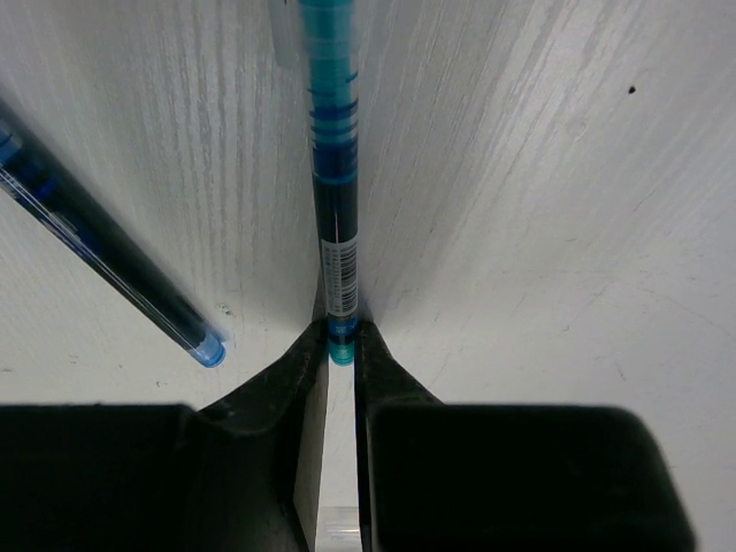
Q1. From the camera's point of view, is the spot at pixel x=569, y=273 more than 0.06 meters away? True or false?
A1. true

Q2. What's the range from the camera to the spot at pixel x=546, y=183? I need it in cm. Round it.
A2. 10 centimeters

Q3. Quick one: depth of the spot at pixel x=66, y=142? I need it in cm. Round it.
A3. 9 centimeters

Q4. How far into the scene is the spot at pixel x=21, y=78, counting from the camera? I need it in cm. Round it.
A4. 8 centimeters

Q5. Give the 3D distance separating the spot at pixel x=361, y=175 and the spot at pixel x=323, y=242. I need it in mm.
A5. 20 millimeters

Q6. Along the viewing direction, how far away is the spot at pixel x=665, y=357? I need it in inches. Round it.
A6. 6 inches

